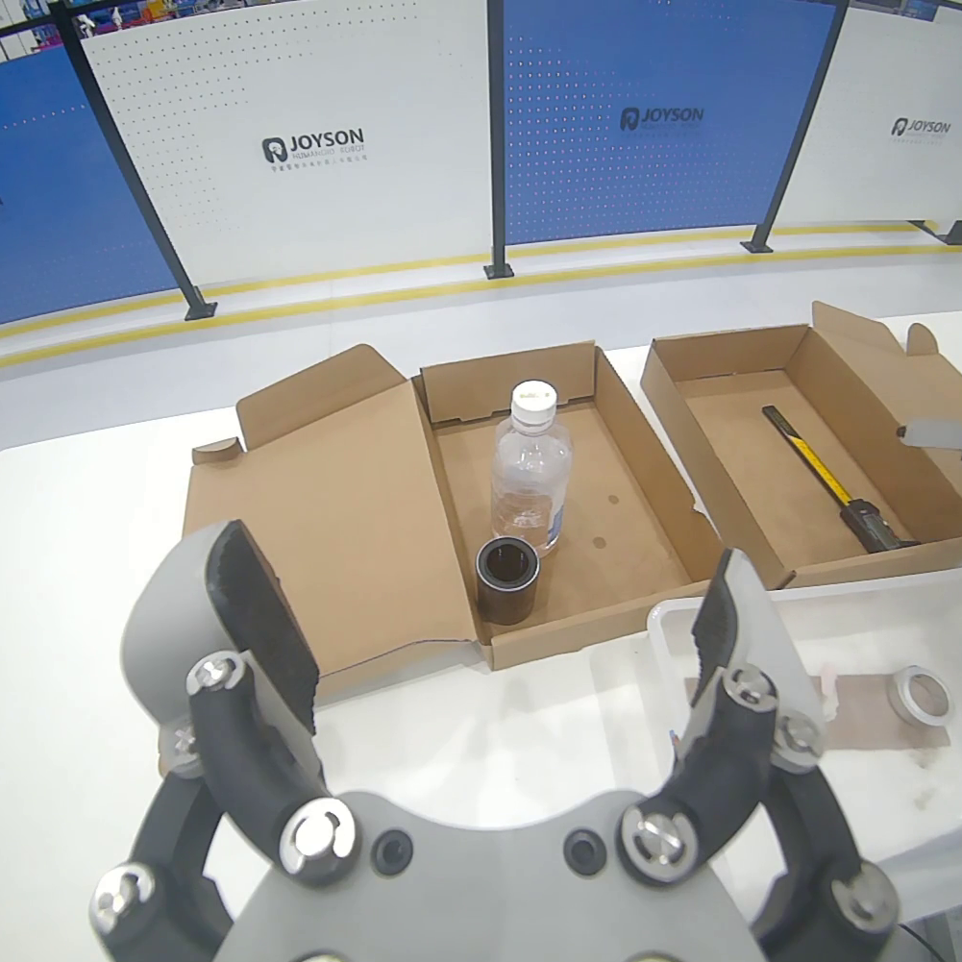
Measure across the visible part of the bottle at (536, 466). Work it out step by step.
Actual size ≈ 5.9 cm
Endpoints: (492, 461), (569, 471)
Apparent size = √((569 − 492)² + (471 − 461)²) = 78 px
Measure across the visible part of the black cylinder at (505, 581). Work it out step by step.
Actual size ≈ 4.5 cm
Endpoints: (478, 581), (536, 581)
Apparent size = 536 − 478 = 58 px
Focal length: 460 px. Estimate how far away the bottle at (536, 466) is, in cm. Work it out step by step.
Distance = focal length × actual size ÷ apparent size = 460 × 5.9 ÷ 78 = 34.8 cm
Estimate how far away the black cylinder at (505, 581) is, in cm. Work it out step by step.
Distance = focal length × actual size ÷ apparent size = 460 × 4.5 ÷ 58 = 35.7 cm
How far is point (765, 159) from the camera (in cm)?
213.2
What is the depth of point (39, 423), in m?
1.80
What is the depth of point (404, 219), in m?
2.10
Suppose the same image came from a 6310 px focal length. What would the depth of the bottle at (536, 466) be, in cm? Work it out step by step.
Distance = focal length × actual size ÷ apparent size = 6310 × 5.9 ÷ 78 = 477.3 cm
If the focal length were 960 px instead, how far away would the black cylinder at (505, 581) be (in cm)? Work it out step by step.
Distance = focal length × actual size ÷ apparent size = 960 × 4.5 ÷ 58 = 74.5 cm
